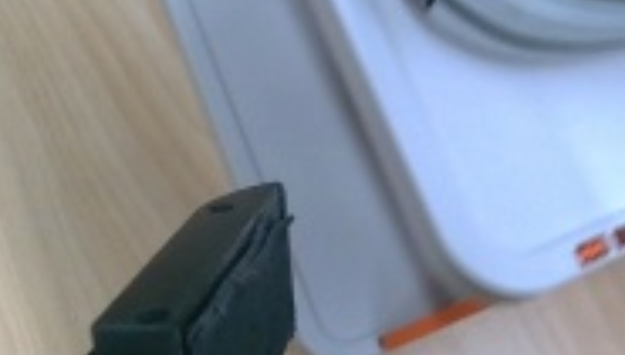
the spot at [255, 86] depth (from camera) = 35 centimetres
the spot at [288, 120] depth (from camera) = 34 centimetres
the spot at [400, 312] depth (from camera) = 32 centimetres
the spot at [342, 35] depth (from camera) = 18 centimetres
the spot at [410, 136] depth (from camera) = 17 centimetres
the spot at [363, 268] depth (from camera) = 33 centimetres
